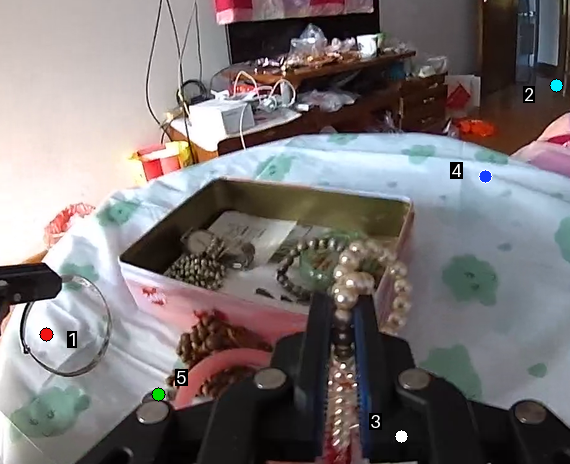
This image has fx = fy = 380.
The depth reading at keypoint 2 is 129 inches.
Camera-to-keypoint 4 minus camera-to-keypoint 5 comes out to 6 inches.
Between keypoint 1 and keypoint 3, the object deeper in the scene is keypoint 1.
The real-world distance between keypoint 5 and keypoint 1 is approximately 5 inches.
